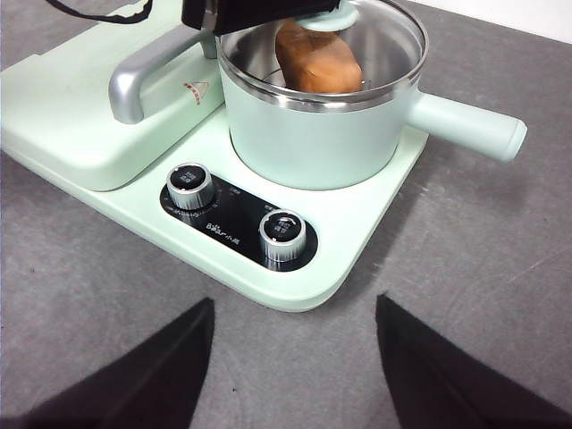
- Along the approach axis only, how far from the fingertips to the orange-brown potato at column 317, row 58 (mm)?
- 221 millimeters
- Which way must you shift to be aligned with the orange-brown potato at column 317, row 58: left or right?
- Right
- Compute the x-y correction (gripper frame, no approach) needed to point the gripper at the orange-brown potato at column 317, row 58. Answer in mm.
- 18 millimeters right / 71 millimeters up
